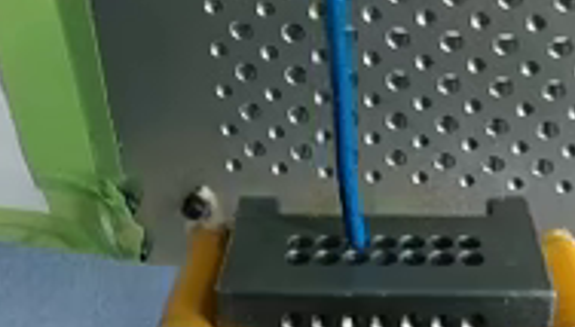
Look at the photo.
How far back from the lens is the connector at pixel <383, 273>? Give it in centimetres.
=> The connector at pixel <383, 273> sits about 11.3 centimeters away.
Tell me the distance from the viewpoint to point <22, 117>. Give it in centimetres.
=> 40.1 centimeters.
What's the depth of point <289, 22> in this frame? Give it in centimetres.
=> The depth is 34.4 centimeters.
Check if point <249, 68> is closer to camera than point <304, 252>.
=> no
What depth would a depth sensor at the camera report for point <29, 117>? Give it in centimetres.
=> About 40.1 centimeters from the camera.
